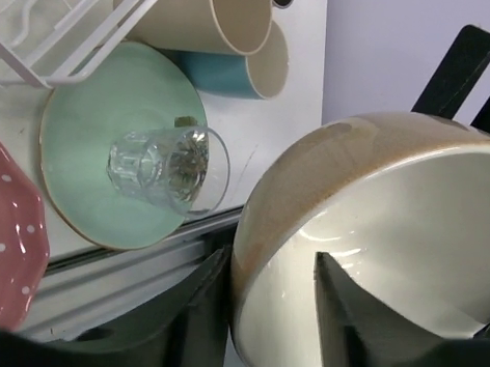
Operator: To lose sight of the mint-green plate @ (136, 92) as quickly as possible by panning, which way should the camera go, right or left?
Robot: right
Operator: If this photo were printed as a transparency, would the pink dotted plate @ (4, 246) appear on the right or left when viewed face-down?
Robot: right
